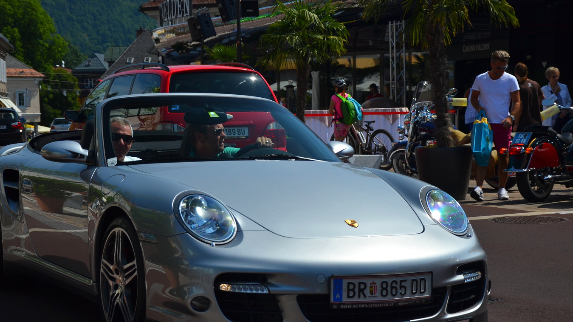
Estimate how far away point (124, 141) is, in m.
4.871
